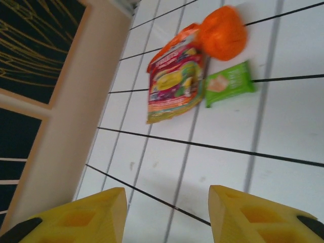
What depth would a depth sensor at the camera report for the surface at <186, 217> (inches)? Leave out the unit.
11.1
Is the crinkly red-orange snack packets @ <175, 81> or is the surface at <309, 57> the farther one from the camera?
crinkly red-orange snack packets @ <175, 81>
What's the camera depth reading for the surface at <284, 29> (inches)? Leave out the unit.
10.6
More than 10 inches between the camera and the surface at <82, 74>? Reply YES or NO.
YES
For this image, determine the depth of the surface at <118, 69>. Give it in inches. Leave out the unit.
22.0
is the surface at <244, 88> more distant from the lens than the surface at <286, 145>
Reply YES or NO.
YES
